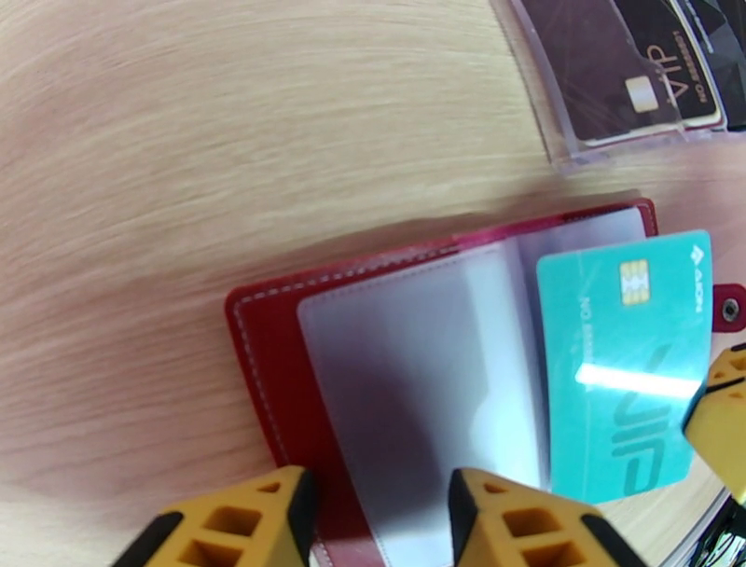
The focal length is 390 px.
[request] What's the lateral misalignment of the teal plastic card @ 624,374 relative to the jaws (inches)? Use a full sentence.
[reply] The lateral move that lines the hand up with the teal plastic card @ 624,374 is 2.6 inches right.
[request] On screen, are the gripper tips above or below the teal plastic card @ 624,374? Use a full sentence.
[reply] The gripper tips appear below the teal plastic card @ 624,374 in the photo.
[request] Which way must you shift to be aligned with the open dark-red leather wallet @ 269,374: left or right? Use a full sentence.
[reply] Relative to my fingers, the open dark-red leather wallet @ 269,374 is on my left.
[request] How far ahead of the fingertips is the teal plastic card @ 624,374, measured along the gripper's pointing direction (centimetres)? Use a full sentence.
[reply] The approach depth from the fingertips to the teal plastic card @ 624,374 is about 1.0 centimetres.
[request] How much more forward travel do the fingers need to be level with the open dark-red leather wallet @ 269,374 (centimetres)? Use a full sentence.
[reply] In the gripper's forward direction, the gap from the tips to the open dark-red leather wallet @ 269,374 measures 1.1 centimetres.
